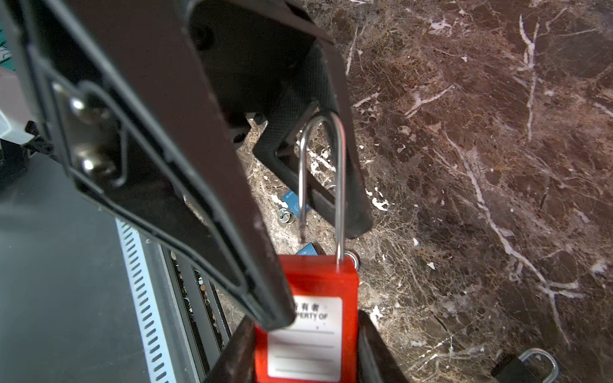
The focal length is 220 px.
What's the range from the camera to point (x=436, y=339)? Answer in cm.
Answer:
22.4 centimeters
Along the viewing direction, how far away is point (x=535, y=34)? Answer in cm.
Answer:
28.5 centimeters
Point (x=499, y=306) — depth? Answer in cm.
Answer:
21.9 centimeters
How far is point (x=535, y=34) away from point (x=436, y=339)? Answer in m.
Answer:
0.371 meters
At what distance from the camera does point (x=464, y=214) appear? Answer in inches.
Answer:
9.8 inches
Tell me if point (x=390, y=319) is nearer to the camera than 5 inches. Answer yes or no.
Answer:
no
